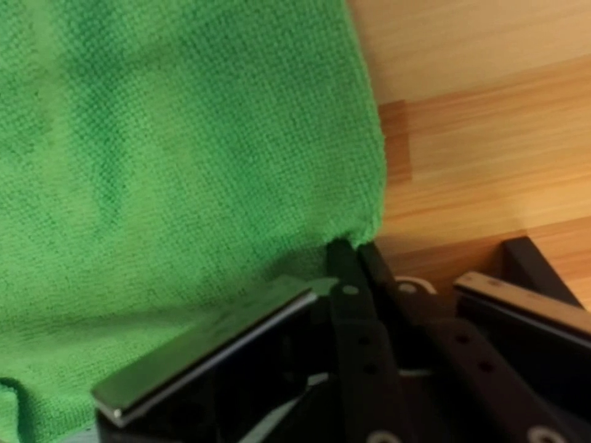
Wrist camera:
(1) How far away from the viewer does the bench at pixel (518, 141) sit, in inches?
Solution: 6.2 in
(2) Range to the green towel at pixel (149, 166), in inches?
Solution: 6.1 in
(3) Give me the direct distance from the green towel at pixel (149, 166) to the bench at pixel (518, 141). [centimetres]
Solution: 12.8 cm
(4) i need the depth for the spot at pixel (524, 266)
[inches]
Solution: 6.5 in
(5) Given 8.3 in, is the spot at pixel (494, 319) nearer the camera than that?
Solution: Yes
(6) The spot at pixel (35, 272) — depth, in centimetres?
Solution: 17.6 cm
